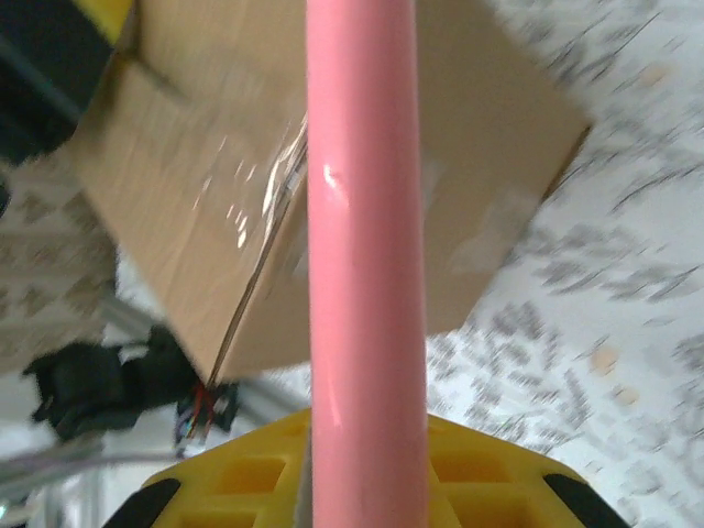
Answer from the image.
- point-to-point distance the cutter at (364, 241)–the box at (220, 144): 10.1cm
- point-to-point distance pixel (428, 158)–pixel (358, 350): 10.8cm
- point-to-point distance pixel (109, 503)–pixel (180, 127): 84.0cm
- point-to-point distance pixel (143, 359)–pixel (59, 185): 37.1cm
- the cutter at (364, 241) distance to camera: 4.6cm
